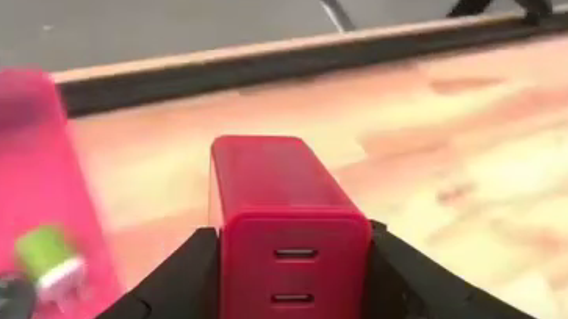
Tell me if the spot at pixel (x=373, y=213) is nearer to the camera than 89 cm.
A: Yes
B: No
A
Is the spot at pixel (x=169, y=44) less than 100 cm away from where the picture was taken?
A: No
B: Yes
A
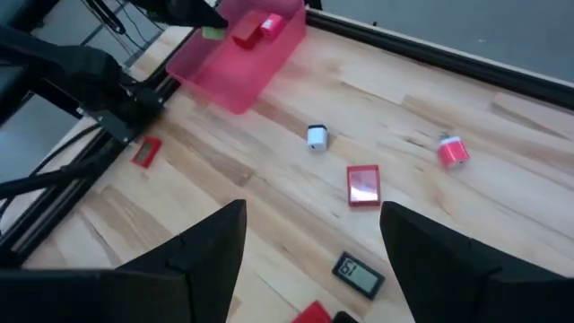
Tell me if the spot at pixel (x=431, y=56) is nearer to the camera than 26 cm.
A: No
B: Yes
A
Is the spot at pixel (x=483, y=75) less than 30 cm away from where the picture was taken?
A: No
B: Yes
A
